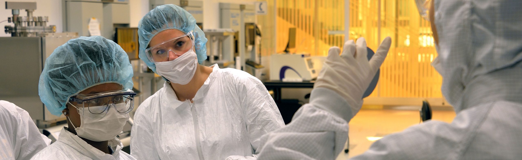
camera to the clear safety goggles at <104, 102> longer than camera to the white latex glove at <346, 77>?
yes
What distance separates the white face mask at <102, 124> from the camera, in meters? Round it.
1.54
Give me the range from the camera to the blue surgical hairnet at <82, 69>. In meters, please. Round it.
1.51
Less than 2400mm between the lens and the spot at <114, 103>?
yes
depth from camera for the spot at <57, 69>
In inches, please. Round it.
60
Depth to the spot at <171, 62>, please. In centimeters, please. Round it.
186
